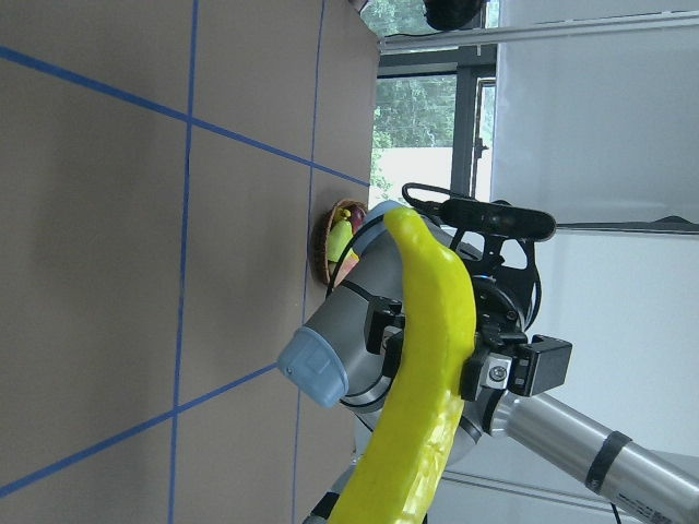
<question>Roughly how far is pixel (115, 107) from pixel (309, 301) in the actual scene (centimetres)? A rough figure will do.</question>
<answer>around 63 centimetres</answer>
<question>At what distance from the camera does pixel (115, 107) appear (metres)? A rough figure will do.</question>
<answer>around 0.56 metres</answer>
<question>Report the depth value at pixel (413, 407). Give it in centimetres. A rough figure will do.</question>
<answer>around 29 centimetres</answer>
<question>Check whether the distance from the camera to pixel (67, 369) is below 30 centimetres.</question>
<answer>no</answer>
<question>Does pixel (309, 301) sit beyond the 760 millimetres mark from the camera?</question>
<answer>yes</answer>
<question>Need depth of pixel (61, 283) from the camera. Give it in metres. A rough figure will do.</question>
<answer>around 0.51 metres</answer>
